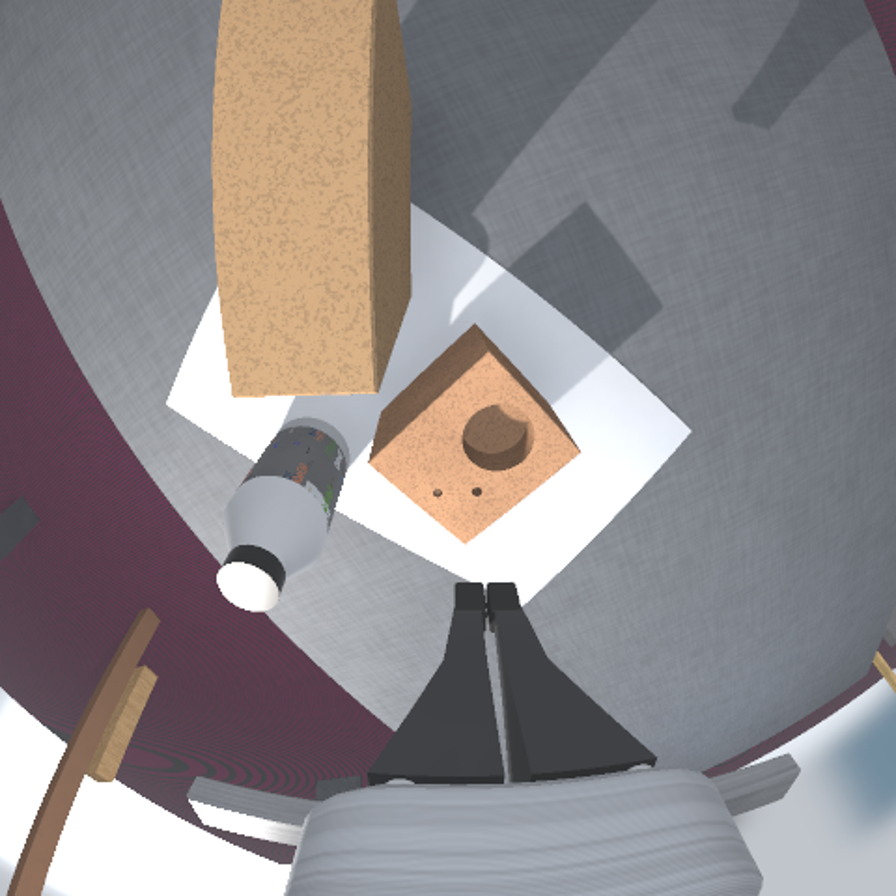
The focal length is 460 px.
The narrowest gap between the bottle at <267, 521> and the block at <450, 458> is 3.2 cm.
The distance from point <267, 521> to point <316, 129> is 17.1 cm.
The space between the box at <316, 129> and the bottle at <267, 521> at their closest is 8.3 cm.
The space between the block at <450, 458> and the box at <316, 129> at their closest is 3.8 cm.
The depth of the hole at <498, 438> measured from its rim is 2.1 cm.
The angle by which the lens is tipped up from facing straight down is 26 degrees.
